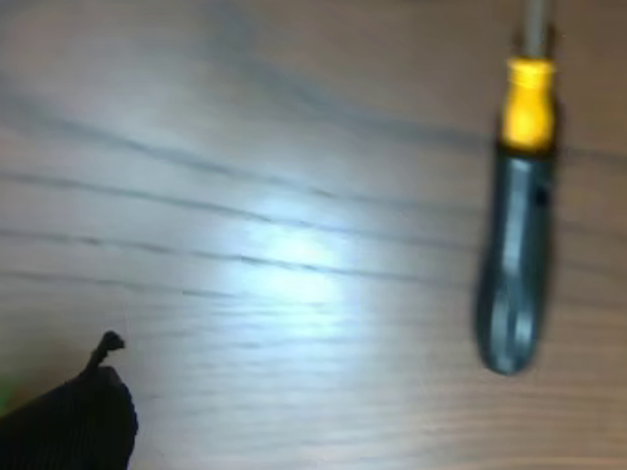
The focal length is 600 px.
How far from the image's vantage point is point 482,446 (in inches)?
8.88

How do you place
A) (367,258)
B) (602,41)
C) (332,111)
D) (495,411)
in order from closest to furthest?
(602,41), (332,111), (367,258), (495,411)

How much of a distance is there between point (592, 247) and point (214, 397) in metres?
0.144

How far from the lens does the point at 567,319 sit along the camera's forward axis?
191 millimetres

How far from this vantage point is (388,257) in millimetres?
190

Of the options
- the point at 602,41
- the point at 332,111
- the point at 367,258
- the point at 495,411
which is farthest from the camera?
the point at 495,411

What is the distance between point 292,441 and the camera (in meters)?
0.237

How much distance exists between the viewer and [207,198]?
0.189m

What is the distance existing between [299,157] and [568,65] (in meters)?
0.080

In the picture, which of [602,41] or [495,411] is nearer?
[602,41]

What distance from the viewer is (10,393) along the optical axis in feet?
0.804

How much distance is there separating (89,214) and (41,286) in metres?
0.036

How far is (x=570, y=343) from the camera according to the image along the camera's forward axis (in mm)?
195

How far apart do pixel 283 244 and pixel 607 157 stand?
10.2 centimetres

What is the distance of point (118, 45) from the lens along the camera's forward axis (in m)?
0.169

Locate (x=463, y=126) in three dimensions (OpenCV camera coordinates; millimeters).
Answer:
(43, -31, 164)

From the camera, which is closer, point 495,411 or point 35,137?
point 35,137

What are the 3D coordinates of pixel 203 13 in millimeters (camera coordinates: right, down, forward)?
(-28, -58, 161)

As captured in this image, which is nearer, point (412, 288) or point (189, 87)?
point (189, 87)

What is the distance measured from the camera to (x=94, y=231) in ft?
0.662

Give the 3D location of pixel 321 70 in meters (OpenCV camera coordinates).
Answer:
(0.003, -0.045, 0.163)

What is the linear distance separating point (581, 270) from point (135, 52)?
0.481 feet

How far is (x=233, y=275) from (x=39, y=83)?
0.258 feet
